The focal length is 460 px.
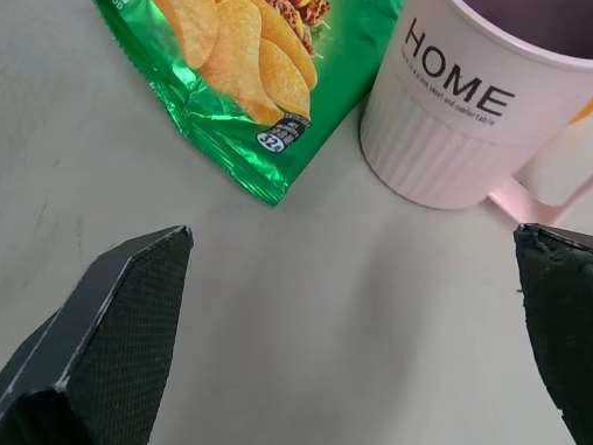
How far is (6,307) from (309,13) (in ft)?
0.57

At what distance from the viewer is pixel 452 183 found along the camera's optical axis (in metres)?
0.19

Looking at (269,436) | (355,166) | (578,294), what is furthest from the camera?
(355,166)

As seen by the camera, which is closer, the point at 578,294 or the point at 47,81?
the point at 578,294

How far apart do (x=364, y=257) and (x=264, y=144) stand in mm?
61

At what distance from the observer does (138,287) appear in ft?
0.24

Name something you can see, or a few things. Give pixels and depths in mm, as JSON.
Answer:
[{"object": "pink mug", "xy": [490, 76], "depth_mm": 142}, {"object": "green snack packet", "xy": [250, 29], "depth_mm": 200}]

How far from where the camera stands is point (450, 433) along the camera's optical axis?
15.9cm

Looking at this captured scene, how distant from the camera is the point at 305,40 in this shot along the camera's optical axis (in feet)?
0.69

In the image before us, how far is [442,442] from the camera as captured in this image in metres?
0.16

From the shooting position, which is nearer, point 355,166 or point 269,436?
point 269,436

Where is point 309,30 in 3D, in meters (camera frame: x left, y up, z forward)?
(-0.006, 0.089, 0.212)

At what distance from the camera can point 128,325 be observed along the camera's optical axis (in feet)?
0.23

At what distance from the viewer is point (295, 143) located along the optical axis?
0.19 m

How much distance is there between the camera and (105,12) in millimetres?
189

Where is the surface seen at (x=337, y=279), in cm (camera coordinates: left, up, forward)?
(-1.6, -2.2, 17.9)

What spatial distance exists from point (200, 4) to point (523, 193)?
0.16 meters

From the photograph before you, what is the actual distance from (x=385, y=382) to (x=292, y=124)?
0.348 feet
